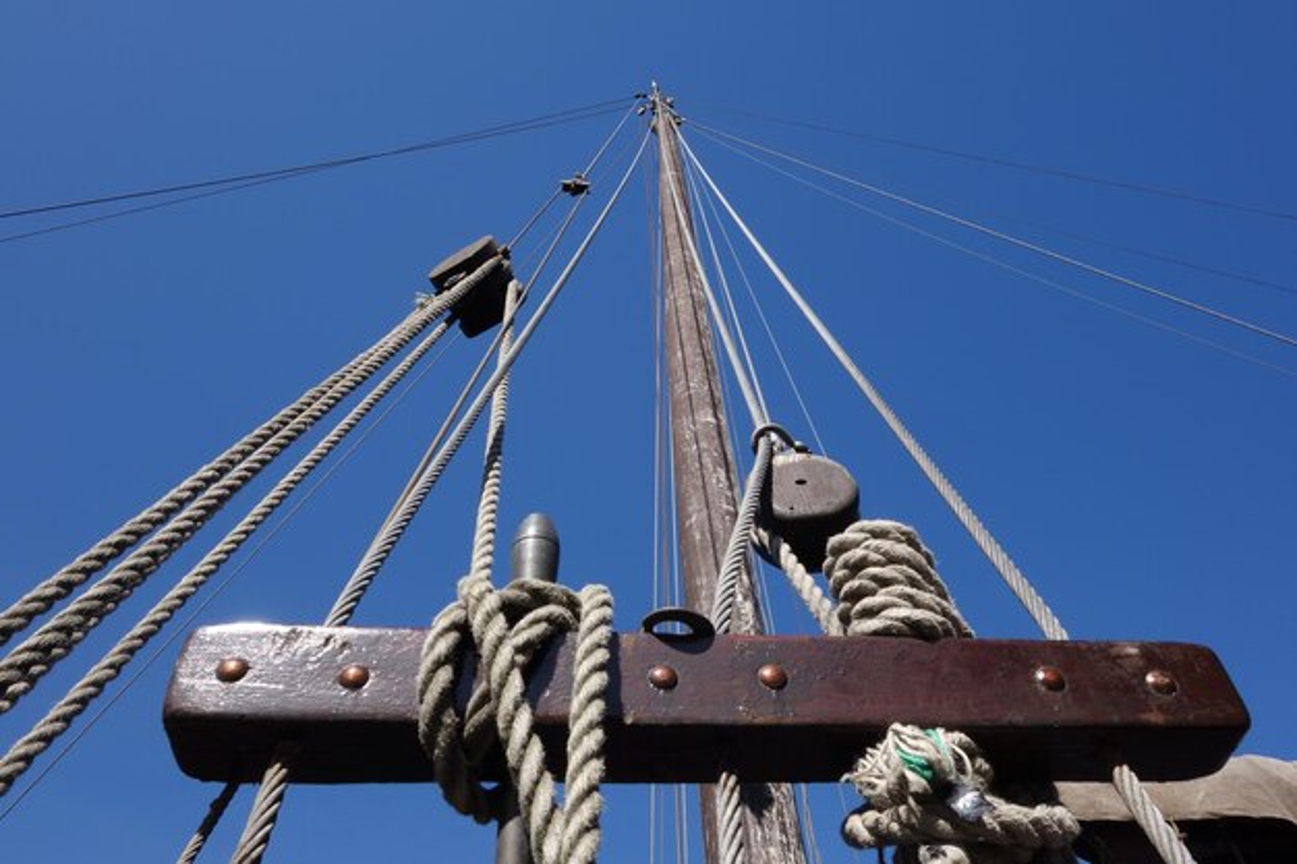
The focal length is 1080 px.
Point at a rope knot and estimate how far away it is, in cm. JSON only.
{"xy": [889, 585], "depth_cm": 94.5}
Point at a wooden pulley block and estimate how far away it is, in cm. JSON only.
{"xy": [809, 504], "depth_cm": 139.3}
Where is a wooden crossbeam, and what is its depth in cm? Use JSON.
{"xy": [711, 707], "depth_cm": 82.7}
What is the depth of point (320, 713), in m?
0.796
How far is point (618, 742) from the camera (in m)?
0.840
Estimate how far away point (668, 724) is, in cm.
81.9
